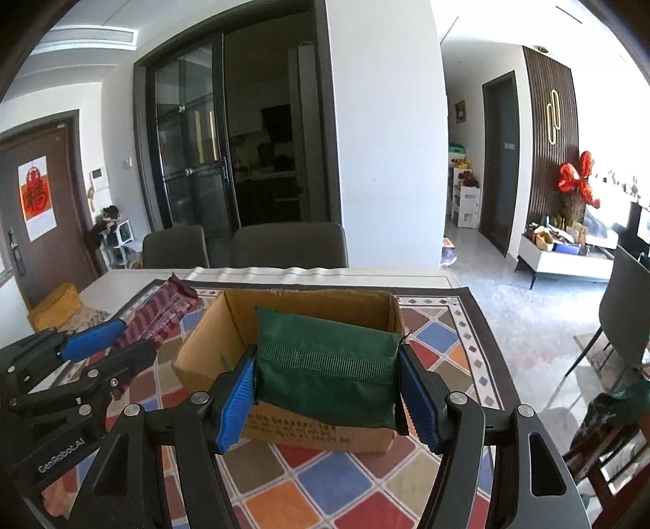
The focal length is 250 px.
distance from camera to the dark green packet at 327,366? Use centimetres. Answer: 10.0 cm
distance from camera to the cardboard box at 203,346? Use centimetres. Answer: 27.1 cm
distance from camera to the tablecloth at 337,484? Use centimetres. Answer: 22.2 cm
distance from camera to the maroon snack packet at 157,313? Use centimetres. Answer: 14.1 cm
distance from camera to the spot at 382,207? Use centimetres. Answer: 133.1 cm
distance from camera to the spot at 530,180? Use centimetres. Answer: 161.2 cm
